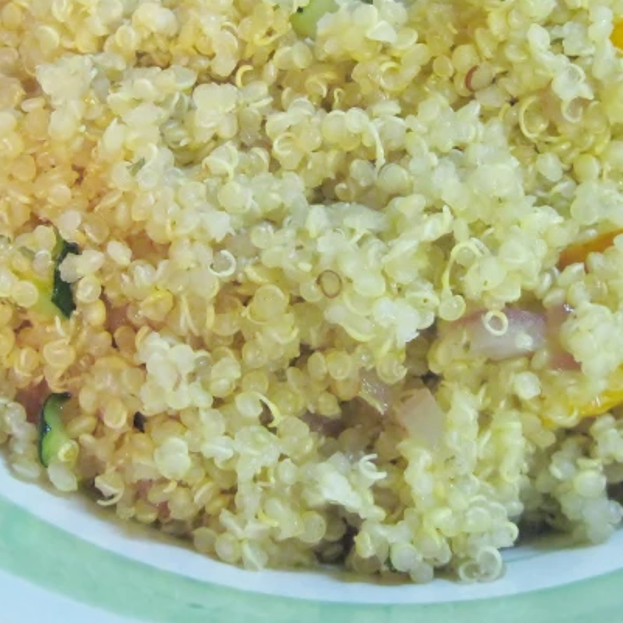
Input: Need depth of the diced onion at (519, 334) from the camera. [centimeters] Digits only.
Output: 17.6
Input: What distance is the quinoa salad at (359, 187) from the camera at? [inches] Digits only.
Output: 7.2
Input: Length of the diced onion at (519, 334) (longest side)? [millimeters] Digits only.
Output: 14
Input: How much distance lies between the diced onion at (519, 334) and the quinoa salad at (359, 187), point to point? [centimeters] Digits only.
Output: 2.4
